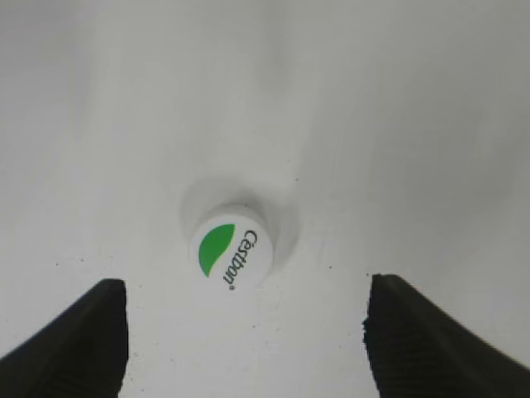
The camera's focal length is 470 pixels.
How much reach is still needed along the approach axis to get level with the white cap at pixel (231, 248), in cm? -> about 4.1 cm
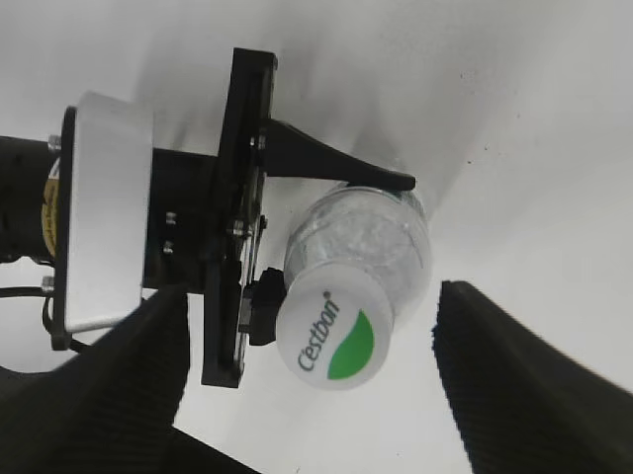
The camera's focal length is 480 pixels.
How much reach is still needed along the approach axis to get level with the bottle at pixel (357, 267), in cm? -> about 1.4 cm
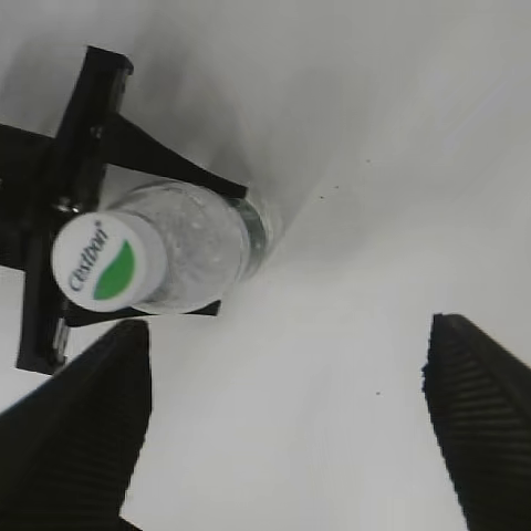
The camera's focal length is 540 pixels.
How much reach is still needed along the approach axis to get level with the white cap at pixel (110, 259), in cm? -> about 5.2 cm
